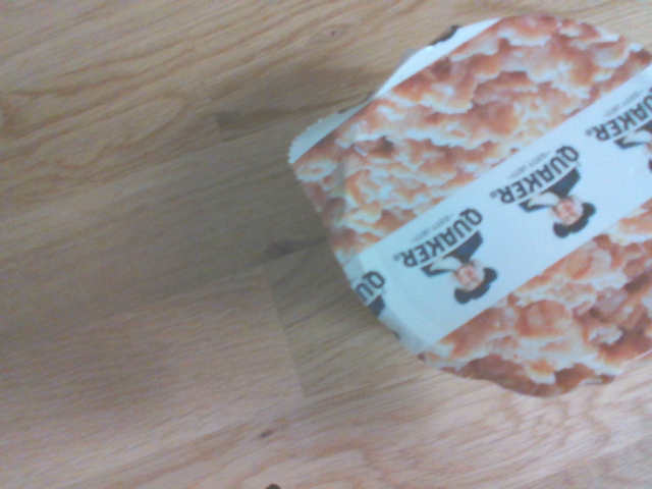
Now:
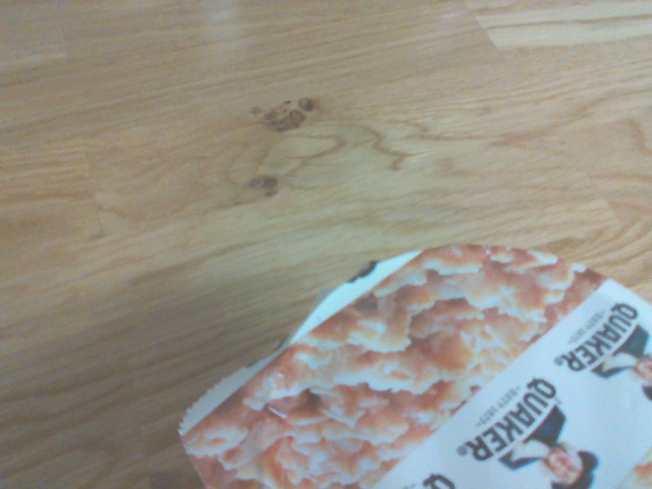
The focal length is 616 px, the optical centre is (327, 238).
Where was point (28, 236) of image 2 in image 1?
out of view
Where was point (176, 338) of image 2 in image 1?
[222, 15]
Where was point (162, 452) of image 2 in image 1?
[223, 100]
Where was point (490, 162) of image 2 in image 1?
out of view
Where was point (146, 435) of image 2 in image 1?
[209, 88]
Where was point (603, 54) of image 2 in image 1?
out of view
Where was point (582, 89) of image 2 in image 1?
out of view
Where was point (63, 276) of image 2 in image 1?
out of view
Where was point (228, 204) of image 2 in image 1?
out of view
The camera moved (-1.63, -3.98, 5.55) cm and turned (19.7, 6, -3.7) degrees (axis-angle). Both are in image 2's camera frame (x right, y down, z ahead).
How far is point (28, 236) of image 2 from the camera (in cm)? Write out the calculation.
Match in image 1: out of view, so can't triangulate
Estimated depth ≈ 23.3 cm
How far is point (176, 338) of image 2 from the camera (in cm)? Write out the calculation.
Match in image 1: (222, 15)
Lens distortion: small
Corrected for the turn = (222, 15) rotated by (-19.7, -6, 3.7) degrees = (170, 226)
Disparity in y = 226 − 338 = -112 px
Pixels from centre = 226 − 238 = -12 px
Depth = (focal length × move down − pixels from centre × move ahead) / disparity = (616 × (-3.98) − (-12) × 5.55) / (-112) = (-2451.68 − (-66.6)) / (-112) = -2385.08 / (-112) = 21.3 cm
